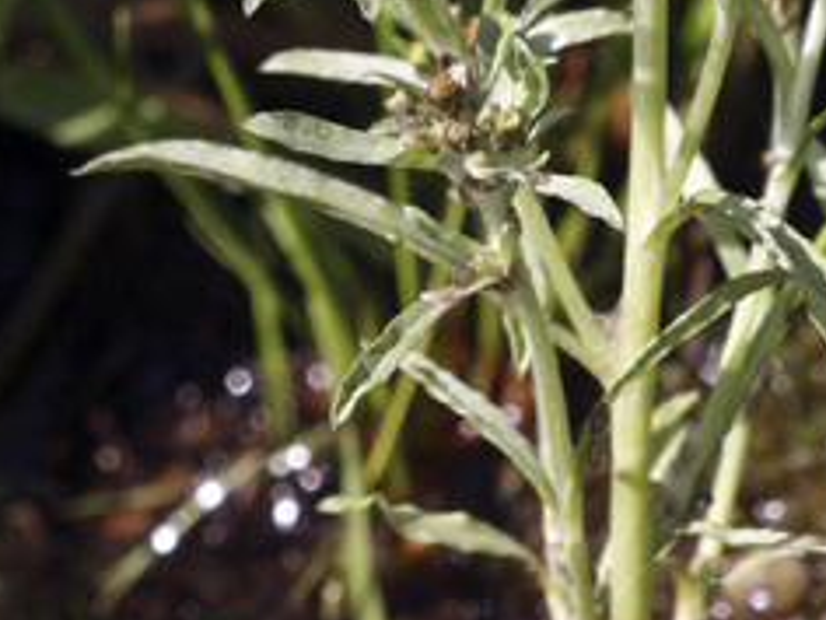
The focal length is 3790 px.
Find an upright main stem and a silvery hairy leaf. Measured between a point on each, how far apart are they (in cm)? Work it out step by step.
Upright main stem: at (638, 243), depth ≈ 30.6 cm
Silvery hairy leaf: at (299, 190), depth ≈ 30.6 cm
Gap across the image ≈ 2.8 cm
Depth gap = 30.6 − 30.6 = 0.0 cm
Total distance = √(gap across the image² + depth gap²) = √(2.8² + 0.0²) = 2.8 cm
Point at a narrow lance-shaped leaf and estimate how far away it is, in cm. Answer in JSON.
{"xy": [439, 527], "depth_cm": 32.3}
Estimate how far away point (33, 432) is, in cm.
42.4
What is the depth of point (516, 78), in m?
0.299
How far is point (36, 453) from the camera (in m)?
0.422
